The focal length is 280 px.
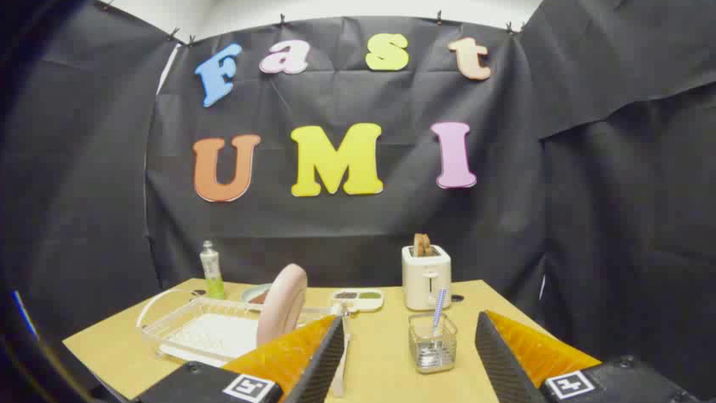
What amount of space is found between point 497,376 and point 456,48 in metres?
1.342

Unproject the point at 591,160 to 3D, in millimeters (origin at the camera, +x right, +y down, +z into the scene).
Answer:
(744, -169, 644)

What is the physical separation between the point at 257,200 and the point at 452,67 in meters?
1.028

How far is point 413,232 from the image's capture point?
99.1cm

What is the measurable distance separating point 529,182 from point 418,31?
94.7 centimetres

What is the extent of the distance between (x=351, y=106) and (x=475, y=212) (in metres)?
0.679

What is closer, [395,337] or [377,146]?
[395,337]

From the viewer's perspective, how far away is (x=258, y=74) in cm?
104.5

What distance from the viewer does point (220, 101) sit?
41.19 inches

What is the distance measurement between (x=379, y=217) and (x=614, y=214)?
806 mm

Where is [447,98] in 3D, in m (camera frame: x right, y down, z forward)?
(0.346, -0.490, 1.012)

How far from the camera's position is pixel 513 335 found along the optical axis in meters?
0.099

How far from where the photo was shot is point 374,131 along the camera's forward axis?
1.019 meters

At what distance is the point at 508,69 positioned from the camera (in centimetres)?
98.6

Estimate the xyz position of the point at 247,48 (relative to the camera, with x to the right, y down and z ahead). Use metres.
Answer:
(-0.582, -0.841, 1.049)

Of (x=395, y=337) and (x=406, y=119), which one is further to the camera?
(x=406, y=119)

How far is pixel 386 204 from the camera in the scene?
1.003m

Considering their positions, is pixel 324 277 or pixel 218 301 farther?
pixel 324 277

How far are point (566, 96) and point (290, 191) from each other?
1.125 metres

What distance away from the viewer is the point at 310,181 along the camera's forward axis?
1023mm

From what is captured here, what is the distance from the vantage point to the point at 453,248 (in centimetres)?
98.1

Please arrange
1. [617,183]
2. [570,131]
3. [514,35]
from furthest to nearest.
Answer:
[514,35] → [570,131] → [617,183]

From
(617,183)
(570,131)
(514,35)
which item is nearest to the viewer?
(617,183)
